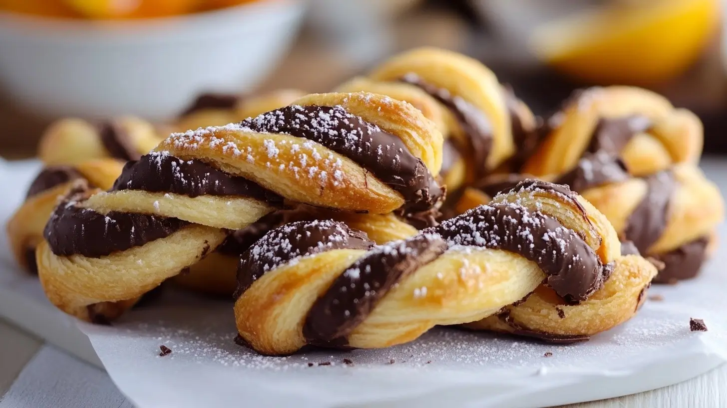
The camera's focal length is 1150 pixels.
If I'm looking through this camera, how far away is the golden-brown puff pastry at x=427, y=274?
about 11.7 in

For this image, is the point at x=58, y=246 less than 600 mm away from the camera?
yes

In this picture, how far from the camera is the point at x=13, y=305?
about 14.1 in

